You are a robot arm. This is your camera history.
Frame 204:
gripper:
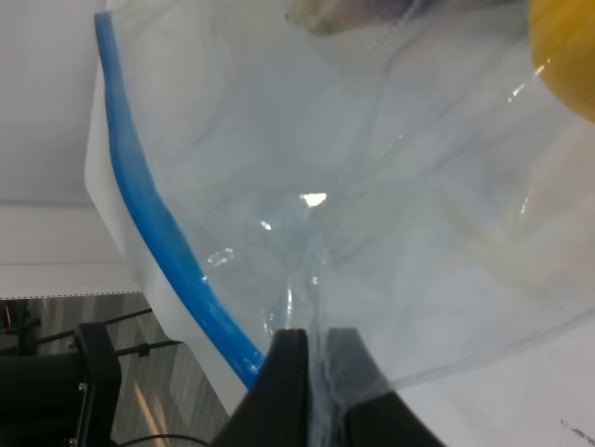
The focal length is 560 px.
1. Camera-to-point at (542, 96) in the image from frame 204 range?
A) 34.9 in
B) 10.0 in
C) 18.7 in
B
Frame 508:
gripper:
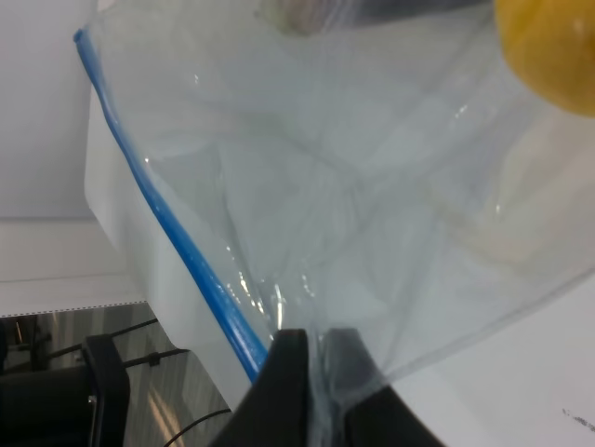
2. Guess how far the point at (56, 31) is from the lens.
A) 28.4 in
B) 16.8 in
A
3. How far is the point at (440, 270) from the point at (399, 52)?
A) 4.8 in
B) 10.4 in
A
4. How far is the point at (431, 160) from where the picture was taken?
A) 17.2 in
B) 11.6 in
B
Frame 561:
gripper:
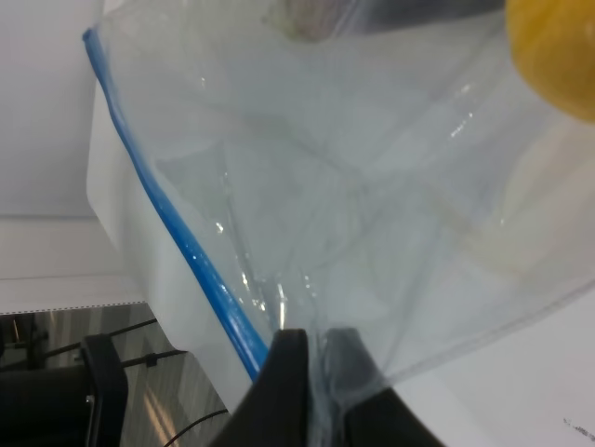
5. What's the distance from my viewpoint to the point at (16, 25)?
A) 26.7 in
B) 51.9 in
A
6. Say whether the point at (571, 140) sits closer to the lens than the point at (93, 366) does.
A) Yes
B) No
B
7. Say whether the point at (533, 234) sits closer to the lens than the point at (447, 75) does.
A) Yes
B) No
A
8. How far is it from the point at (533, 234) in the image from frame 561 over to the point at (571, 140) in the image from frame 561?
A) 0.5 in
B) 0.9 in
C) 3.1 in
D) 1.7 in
D
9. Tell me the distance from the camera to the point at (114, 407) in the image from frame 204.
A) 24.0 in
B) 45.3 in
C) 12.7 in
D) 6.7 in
A
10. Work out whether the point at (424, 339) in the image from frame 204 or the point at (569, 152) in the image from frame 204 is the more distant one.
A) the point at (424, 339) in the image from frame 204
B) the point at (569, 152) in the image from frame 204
A
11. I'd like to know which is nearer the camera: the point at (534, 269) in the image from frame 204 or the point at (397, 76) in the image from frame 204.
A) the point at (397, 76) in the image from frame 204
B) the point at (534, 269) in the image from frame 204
B
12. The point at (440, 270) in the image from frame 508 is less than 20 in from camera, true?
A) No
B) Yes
B
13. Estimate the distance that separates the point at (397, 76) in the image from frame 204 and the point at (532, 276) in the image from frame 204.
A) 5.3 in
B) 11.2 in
A
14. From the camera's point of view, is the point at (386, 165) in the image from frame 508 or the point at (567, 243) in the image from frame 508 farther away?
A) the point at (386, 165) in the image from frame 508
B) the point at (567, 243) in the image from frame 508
A
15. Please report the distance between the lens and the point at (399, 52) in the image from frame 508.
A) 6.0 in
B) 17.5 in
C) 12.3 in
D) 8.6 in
C
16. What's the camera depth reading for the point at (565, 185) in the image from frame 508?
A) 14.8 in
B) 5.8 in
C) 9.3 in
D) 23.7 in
C
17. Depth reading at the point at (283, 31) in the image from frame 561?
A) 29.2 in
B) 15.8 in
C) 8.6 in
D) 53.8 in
B
